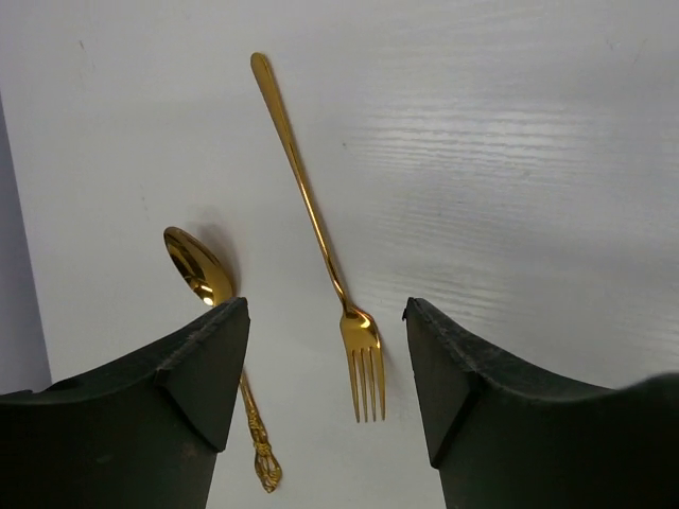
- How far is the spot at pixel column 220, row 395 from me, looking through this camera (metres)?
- 0.118 m
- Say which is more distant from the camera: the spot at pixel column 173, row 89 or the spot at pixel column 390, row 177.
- the spot at pixel column 173, row 89
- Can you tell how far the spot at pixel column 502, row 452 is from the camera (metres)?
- 0.064 m
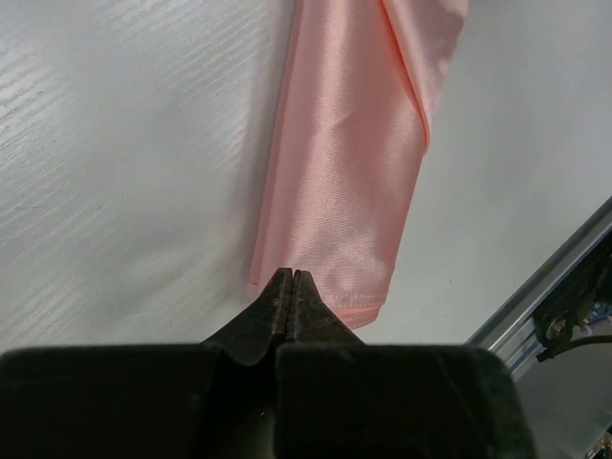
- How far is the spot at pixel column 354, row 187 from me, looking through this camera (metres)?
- 0.176 m
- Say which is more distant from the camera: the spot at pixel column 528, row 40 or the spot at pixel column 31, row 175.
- the spot at pixel column 528, row 40
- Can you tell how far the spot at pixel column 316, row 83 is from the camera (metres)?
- 0.153 m
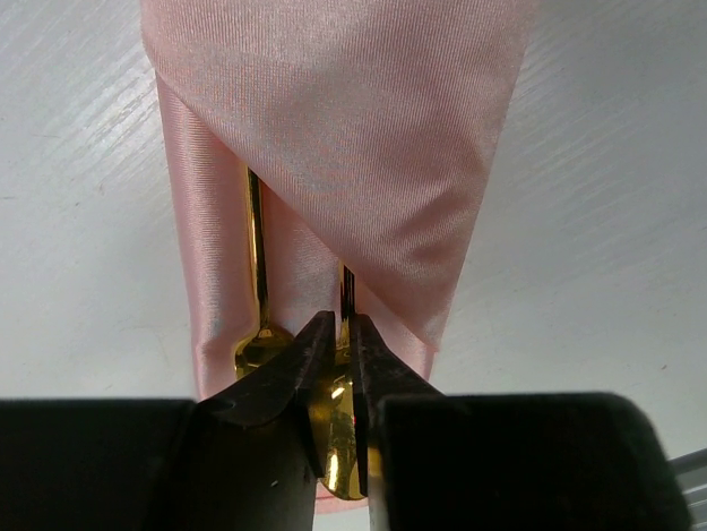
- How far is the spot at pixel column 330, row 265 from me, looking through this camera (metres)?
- 0.144 m
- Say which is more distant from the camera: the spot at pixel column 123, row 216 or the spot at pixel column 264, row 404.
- the spot at pixel column 123, row 216
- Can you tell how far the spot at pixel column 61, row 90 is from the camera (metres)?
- 0.119 m
